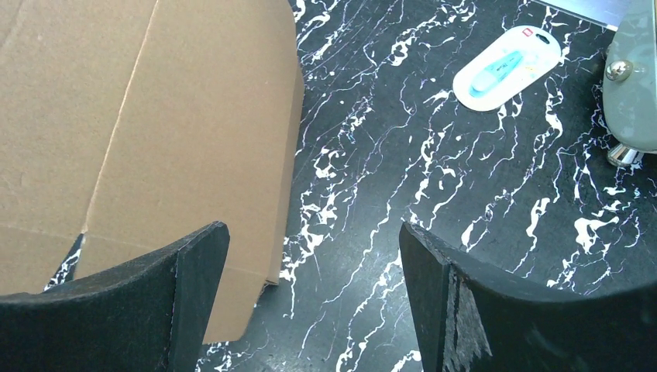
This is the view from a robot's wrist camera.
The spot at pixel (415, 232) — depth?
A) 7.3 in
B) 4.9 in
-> B)
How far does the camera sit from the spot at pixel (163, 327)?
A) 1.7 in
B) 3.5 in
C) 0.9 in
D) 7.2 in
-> B)
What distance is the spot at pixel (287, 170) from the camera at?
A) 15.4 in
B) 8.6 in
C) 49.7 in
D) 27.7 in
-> A)
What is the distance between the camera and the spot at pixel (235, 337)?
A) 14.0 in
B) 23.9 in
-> A)
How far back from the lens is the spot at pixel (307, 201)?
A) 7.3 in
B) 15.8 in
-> B)
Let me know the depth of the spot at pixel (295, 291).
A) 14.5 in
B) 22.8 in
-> A)
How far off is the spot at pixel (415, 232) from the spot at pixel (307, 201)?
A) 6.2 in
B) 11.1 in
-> B)
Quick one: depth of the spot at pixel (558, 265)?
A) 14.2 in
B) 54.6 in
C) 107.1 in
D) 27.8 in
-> A)
